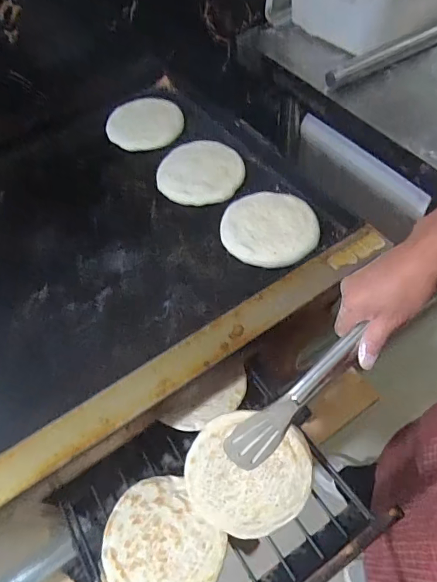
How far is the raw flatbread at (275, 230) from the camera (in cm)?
58.1
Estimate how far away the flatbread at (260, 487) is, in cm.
44.7
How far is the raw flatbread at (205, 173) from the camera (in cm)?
65.3
